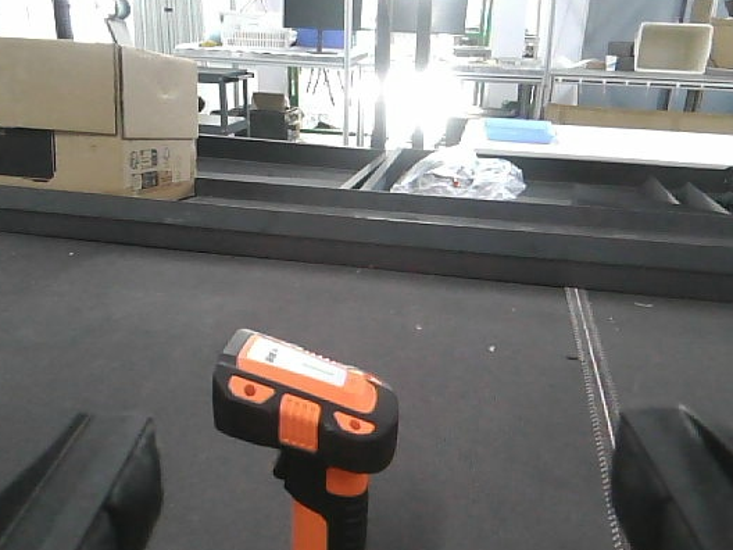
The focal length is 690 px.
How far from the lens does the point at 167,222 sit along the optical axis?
1050mm

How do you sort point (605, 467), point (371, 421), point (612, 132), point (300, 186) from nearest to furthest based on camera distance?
point (371, 421) < point (605, 467) < point (300, 186) < point (612, 132)

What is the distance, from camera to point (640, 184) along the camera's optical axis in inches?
75.35

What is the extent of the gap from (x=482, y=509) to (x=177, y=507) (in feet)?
0.766

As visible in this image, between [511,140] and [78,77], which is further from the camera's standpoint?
[511,140]

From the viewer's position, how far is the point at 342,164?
1927 millimetres

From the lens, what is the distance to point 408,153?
6.383 ft

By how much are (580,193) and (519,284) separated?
95.5cm

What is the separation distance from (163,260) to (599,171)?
4.425ft

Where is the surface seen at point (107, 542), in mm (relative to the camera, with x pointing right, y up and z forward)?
(-33, -34, 89)

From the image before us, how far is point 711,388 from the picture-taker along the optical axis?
710 mm

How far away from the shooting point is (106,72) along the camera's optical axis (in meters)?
1.019

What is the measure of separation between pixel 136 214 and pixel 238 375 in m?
0.760

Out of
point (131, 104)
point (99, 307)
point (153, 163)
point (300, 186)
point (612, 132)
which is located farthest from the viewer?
point (612, 132)

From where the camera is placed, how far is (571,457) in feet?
1.960

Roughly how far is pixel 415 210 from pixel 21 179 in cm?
63.8

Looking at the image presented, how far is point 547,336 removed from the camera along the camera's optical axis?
0.811m

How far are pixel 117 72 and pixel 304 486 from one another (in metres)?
0.827

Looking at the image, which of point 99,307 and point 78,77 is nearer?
point 99,307

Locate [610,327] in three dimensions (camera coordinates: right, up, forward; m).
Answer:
(0.297, -0.064, 0.841)

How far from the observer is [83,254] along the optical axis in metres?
1.032

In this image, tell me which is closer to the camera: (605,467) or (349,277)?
(605,467)

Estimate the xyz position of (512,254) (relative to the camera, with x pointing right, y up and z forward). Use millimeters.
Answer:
(204, 28, 958)
